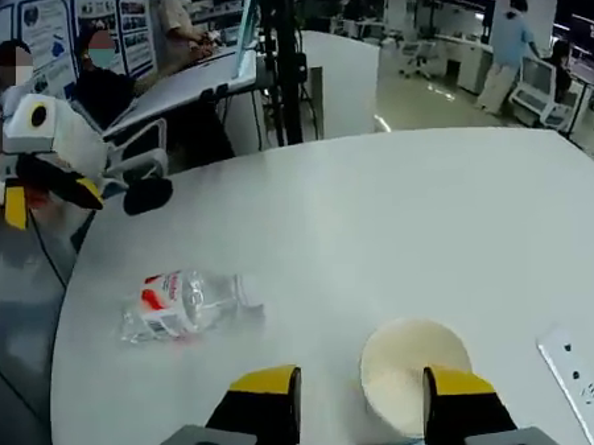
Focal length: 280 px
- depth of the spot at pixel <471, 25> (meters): 3.2
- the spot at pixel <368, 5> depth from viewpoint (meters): 3.7
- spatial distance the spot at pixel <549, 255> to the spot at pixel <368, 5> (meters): 5.3
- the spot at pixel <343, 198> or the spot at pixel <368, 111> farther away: spot at pixel <368, 111>
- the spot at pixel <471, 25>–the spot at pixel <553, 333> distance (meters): 5.3
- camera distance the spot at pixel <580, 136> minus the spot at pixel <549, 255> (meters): 1.9
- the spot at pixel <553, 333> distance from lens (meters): 0.2
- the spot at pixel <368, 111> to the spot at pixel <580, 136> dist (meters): 3.2
